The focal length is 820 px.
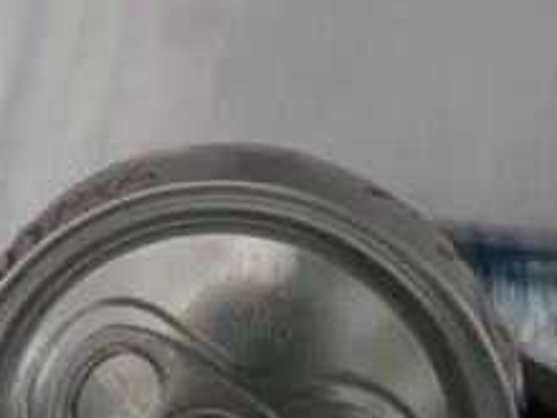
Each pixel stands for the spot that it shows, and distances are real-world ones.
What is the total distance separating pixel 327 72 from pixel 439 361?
0.178 meters

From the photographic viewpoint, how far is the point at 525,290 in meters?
0.207

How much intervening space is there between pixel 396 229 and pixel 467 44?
0.187m

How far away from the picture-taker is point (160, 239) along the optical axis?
0.083m

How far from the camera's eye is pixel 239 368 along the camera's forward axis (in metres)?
0.083

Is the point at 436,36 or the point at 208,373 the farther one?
the point at 436,36

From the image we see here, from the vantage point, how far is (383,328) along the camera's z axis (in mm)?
85

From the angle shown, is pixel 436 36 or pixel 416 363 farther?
pixel 436 36

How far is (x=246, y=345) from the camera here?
8.3cm

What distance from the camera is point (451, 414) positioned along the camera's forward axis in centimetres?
8.5

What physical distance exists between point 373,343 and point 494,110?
189 mm

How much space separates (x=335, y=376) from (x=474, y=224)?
180mm

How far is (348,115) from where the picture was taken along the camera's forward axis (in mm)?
254

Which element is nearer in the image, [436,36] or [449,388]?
[449,388]

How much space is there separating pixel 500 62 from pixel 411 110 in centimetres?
3.0

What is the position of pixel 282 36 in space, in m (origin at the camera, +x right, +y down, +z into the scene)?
(0.000, -0.051, 0.253)

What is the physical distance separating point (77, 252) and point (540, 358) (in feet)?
0.490

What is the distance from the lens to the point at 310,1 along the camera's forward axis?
0.255m

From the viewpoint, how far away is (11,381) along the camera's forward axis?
0.081 metres

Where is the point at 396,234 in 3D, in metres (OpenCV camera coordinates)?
(0.011, 0.003, 0.085)

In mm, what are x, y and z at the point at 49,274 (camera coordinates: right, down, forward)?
(-23, 7, 81)
